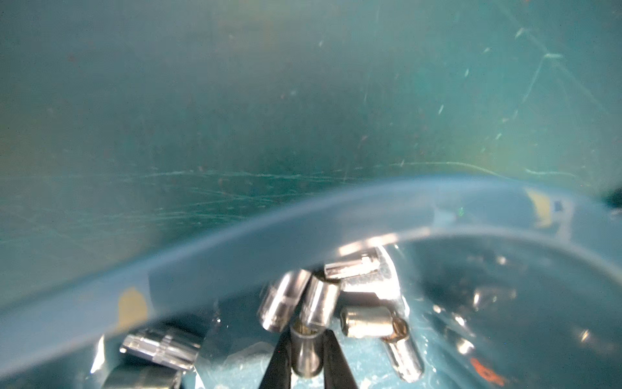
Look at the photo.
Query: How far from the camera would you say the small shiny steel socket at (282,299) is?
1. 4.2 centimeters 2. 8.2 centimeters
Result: 2
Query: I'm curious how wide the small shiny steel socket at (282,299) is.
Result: 1.2 centimeters
